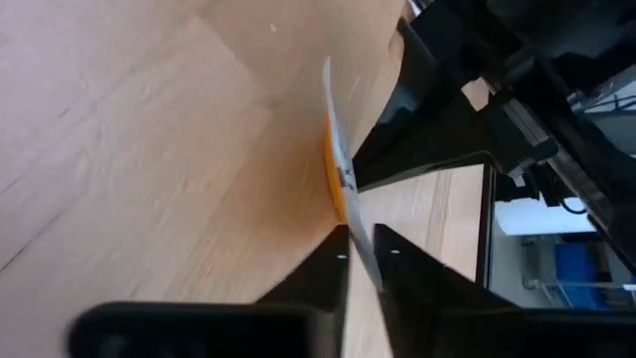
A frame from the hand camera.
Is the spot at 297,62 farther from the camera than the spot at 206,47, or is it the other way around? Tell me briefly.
Looks like the spot at 297,62.
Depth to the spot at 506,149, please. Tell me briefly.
Maybe 4.7 inches.
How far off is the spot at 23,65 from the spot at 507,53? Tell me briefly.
It's about 6.0 inches.
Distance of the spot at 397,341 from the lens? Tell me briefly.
Depth: 3.0 inches.
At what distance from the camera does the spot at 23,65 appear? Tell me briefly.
Maybe 3.2 inches.
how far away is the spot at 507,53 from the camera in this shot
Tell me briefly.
4.7 inches or so.
